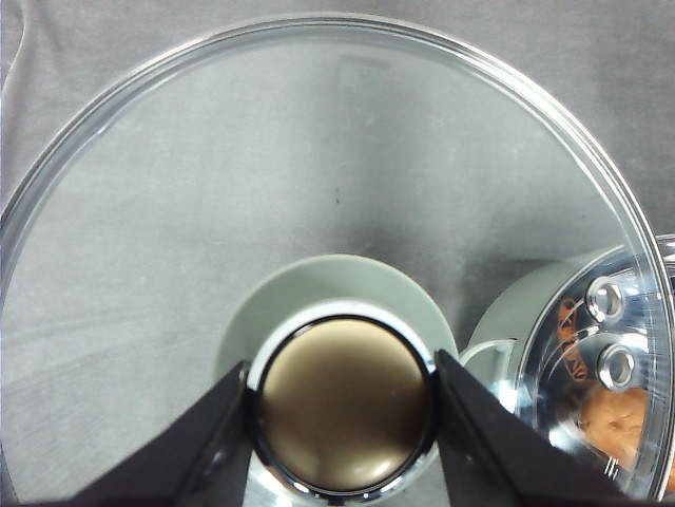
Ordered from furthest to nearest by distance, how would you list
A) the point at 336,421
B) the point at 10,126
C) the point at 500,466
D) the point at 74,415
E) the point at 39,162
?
1. the point at 10,126
2. the point at 74,415
3. the point at 39,162
4. the point at 336,421
5. the point at 500,466

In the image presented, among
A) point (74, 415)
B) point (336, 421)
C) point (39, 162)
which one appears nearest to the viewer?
point (336, 421)

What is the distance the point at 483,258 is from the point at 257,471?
0.365 m

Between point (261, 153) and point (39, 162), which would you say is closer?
point (39, 162)

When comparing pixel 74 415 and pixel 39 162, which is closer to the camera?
pixel 39 162

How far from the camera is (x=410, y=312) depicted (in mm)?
125

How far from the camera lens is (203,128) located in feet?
1.537

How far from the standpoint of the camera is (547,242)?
1.488 feet

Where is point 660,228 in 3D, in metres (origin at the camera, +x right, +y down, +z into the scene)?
(0.294, -0.023, 0.458)

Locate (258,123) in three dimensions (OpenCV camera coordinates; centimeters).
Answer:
(-9.1, -12.7, 47.2)

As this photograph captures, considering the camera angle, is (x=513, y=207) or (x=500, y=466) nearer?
(x=500, y=466)

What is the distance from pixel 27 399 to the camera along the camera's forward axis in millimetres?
408

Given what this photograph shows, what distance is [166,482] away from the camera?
0.223ft

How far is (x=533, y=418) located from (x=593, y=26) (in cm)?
42.4

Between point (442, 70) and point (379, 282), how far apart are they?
0.420m

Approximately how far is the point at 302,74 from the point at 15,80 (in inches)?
11.14

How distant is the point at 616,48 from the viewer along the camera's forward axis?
50.0cm

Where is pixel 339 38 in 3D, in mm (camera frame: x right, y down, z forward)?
(-4, -78, 174)

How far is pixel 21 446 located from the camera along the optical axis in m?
0.399

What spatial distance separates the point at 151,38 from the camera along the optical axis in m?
0.488

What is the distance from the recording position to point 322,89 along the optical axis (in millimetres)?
482

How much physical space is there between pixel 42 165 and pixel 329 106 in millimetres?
351

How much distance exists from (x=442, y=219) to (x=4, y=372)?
41.0 cm
